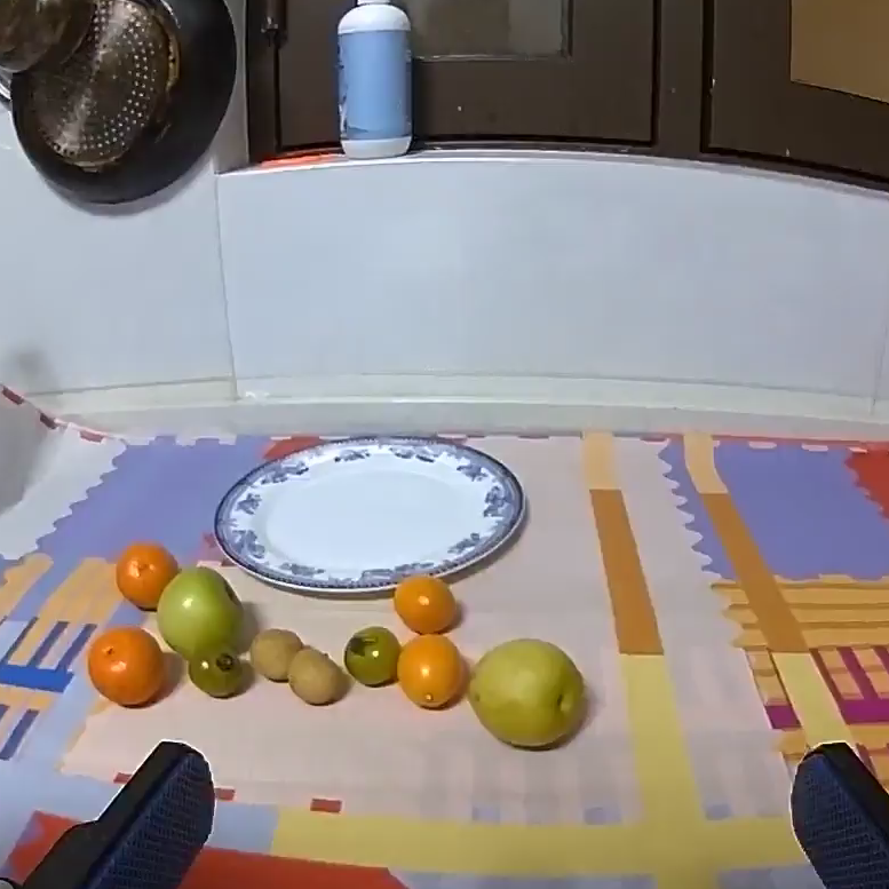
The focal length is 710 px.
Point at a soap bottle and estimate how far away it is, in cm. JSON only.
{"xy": [375, 64], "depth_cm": 44.8}
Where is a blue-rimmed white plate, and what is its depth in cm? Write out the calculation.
Pixel: (505, 482)
Edge pixels: (215, 517), (524, 517)
Apparent size = 524 − 215 = 309 px
Physical size ≈ 21.5 cm
Depth = focal length × physical size ÷ apparent size = 710 × 21.5 ÷ 309 = 49.4 cm
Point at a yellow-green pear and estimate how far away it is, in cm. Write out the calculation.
Pixel: (526, 692)
Edge pixels: (495, 647), (562, 742)
Apparent size = √((562 − 495)² + (742 − 647)²) = 116 px
Physical size ≈ 5.1 cm
Depth = focal length × physical size ÷ apparent size = 710 × 5.1 ÷ 116 = 31.2 cm
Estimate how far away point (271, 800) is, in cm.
27.7
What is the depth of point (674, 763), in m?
0.299
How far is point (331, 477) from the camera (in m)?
0.535
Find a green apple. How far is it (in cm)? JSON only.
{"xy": [198, 610], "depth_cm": 33.2}
